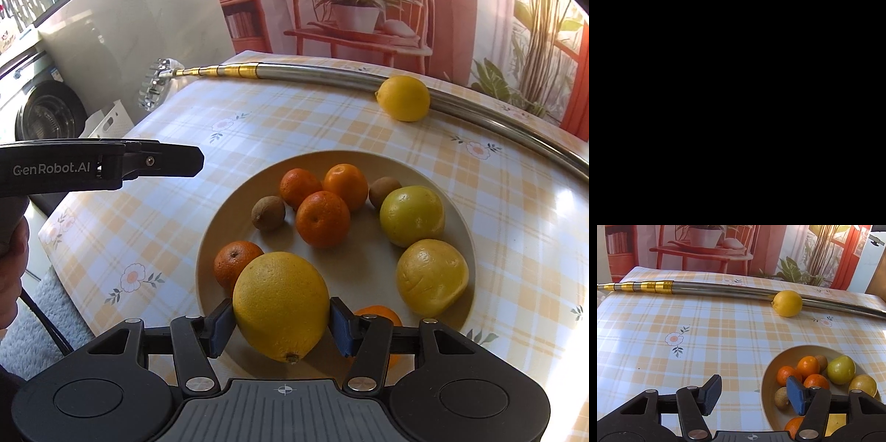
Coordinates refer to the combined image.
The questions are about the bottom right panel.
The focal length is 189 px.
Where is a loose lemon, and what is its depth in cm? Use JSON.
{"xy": [787, 303], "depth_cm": 36.6}
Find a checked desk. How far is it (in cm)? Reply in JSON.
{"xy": [656, 325], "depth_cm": 30.8}
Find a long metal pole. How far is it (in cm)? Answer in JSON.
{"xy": [719, 288], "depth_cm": 39.4}
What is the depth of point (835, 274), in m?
0.80
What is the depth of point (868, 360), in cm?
34.1
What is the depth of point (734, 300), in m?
0.41
